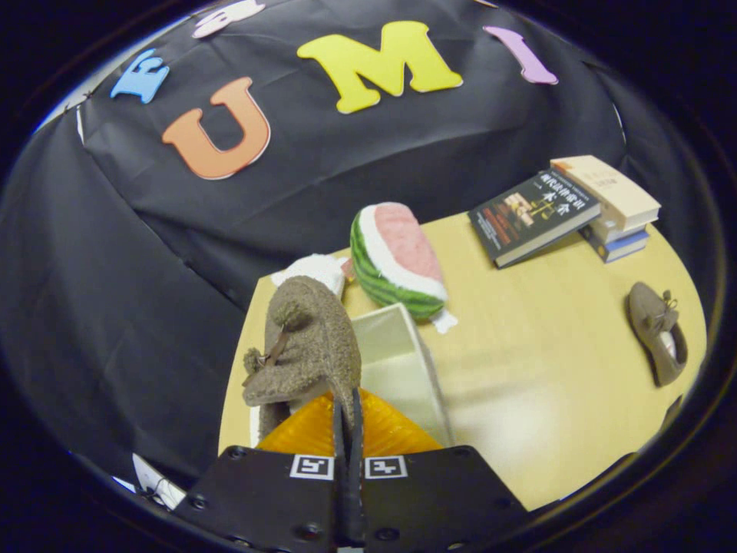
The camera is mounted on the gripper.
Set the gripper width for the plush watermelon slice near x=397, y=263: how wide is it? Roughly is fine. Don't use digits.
Fourteen centimetres

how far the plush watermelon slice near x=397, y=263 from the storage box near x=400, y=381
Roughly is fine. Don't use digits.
Twenty-one centimetres

